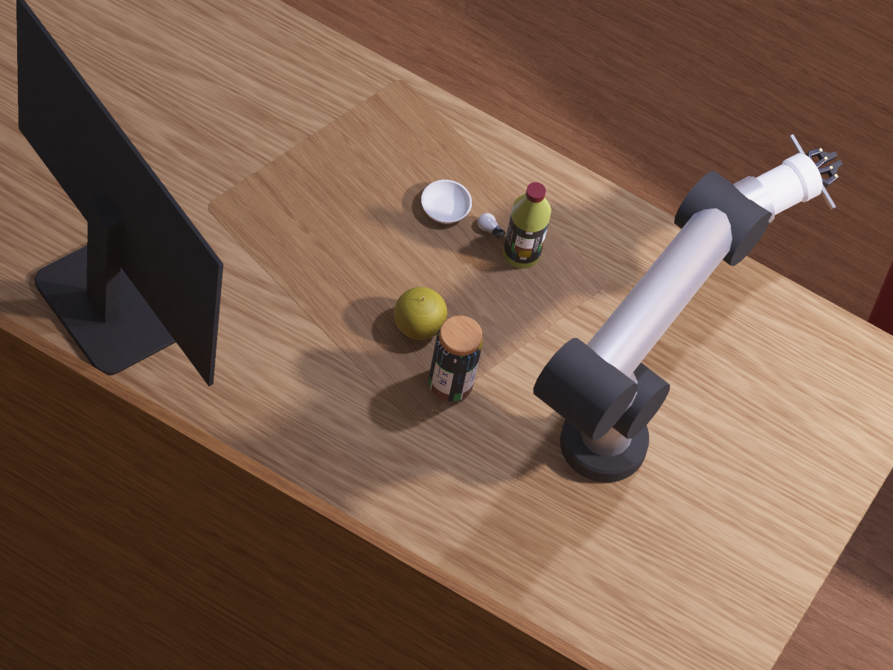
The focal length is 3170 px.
* **depth reading for the bowl located at x=446, y=201:** 5.1 m
* **depth reading for the bulb located at x=490, y=225:** 5.1 m
* **depth reading for the monitor located at x=130, y=216:** 4.6 m
* **depth reading for the bottle located at x=527, y=228:** 5.0 m
* **depth reading for the spot at pixel x=566, y=450:** 4.9 m
* **depth reading for the spot at pixel x=52, y=161:** 4.8 m
* **the bowl located at x=446, y=201–the bulb located at x=490, y=225 distance:** 0.1 m
* **the spot at pixel x=760, y=249 vs the spot at pixel x=46, y=310 nearer camera:** the spot at pixel x=46, y=310
